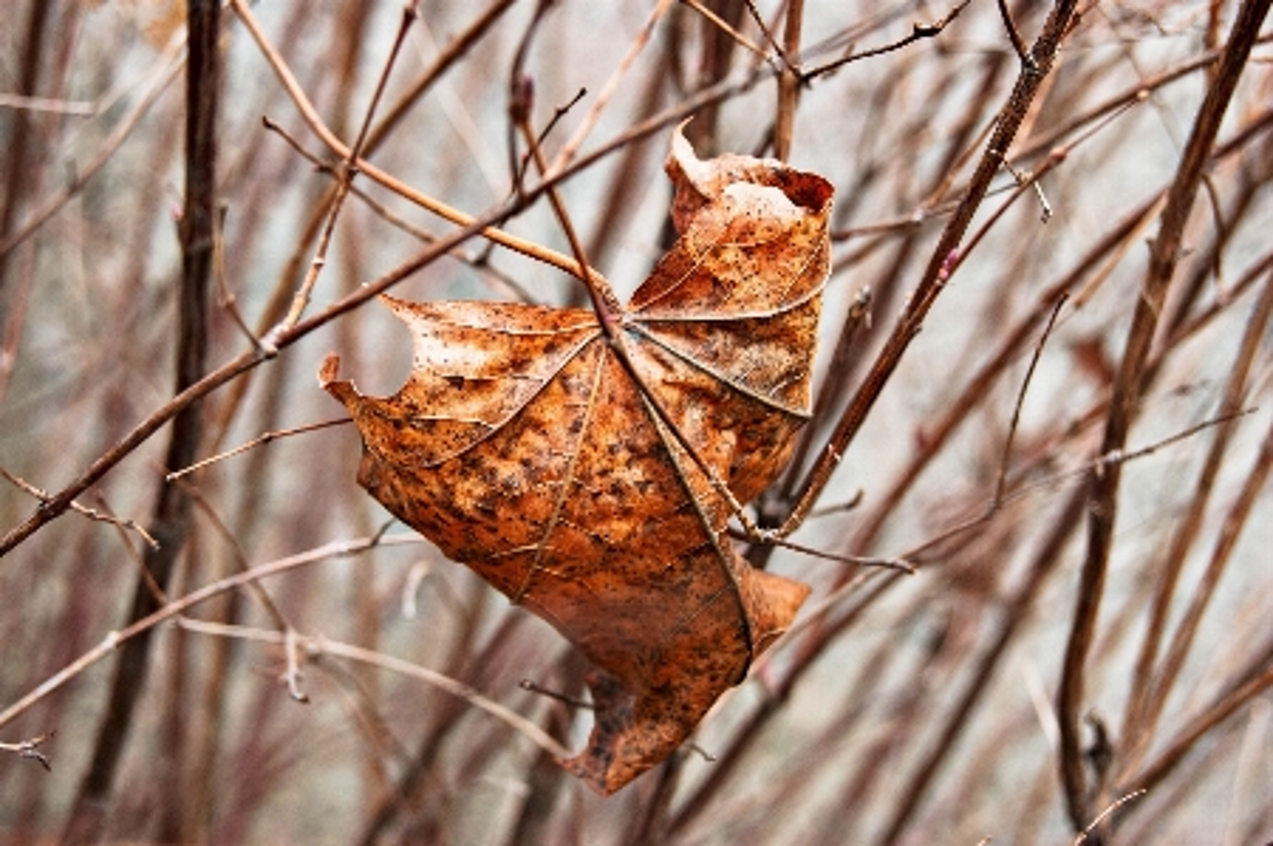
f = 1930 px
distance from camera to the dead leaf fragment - 30.7 centimetres
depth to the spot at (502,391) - 30.6 centimetres
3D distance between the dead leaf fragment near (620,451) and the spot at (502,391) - 2.1 centimetres
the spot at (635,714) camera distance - 33.7 centimetres
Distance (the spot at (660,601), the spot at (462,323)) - 5.7 centimetres
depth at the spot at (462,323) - 30.4 centimetres
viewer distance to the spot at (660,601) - 32.0 centimetres
